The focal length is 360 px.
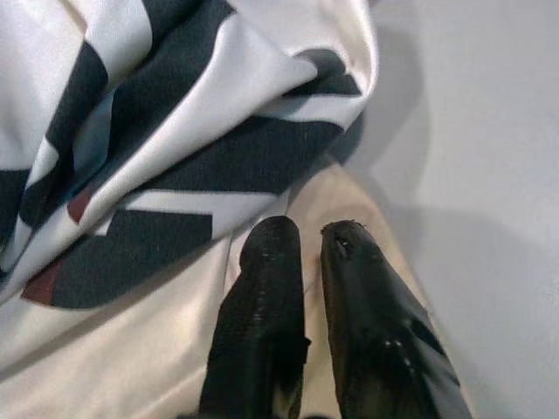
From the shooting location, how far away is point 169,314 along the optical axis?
115mm

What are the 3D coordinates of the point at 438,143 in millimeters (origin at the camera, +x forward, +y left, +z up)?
(139, -61, 26)

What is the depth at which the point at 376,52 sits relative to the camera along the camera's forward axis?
13.5cm

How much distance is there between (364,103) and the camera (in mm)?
129

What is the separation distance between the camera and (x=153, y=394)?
112 mm

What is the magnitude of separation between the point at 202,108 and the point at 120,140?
27 millimetres

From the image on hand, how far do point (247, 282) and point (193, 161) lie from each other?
0.174 feet

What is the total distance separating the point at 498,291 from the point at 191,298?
100mm

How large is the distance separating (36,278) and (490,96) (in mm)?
172

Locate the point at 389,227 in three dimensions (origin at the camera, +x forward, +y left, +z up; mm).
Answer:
(134, -41, -6)

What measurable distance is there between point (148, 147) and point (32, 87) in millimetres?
39

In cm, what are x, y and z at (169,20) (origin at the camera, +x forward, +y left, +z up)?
(10.1, 3.2, 5.4)

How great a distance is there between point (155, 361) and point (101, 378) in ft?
0.06

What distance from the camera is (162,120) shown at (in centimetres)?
10.2

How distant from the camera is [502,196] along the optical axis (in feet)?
0.41

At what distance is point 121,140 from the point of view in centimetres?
10.6

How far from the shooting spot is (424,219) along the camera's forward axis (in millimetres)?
132

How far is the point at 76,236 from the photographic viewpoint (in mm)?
109
